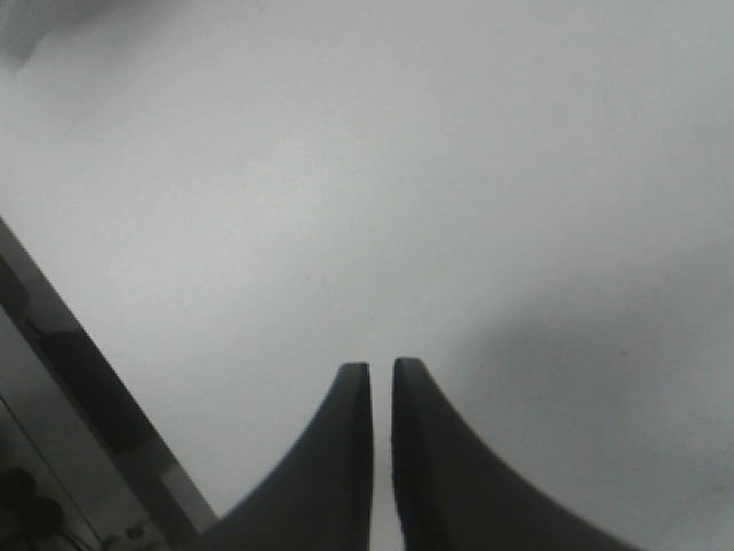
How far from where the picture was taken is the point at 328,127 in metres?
0.225

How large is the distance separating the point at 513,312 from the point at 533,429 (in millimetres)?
44

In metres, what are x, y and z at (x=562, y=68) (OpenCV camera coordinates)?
(0.072, -0.068, 0.213)

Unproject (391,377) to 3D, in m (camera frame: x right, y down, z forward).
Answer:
(0.005, 0.024, 0.110)

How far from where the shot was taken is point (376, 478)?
0.372ft

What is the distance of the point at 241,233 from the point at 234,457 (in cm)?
8.8

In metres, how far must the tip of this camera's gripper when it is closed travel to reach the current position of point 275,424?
0.116

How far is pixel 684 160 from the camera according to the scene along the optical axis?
0.688 feet

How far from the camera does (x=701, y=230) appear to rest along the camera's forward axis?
0.687 feet

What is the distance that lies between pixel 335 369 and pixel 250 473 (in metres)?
0.053

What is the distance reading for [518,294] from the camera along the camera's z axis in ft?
0.703

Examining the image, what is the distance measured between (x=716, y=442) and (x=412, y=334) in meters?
0.115

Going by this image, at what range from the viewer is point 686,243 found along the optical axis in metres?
0.210

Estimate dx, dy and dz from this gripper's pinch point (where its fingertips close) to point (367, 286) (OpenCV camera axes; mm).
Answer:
(0, -19, 101)

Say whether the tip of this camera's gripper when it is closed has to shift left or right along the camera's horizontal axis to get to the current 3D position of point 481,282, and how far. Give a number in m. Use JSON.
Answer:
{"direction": "right", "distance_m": 0.043}

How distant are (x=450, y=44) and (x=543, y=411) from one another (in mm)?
143

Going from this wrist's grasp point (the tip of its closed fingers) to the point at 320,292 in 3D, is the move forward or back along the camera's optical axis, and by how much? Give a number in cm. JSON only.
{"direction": "forward", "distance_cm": 10.4}

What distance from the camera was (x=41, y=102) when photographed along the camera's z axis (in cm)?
23.8

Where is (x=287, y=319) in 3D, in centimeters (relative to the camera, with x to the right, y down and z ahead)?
(-3.2, 2.6, 22.6)

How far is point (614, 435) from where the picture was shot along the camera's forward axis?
0.212m

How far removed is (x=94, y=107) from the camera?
0.236m

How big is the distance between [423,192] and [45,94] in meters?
0.161
